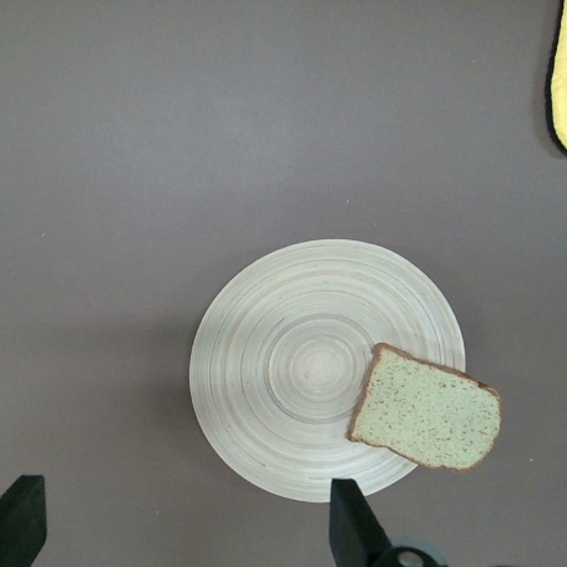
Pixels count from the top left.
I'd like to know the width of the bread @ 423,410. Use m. 0.14 m.
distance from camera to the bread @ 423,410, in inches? 20 in.
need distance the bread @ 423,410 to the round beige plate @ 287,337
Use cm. 16 cm.
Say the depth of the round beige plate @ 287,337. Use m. 0.54 m.
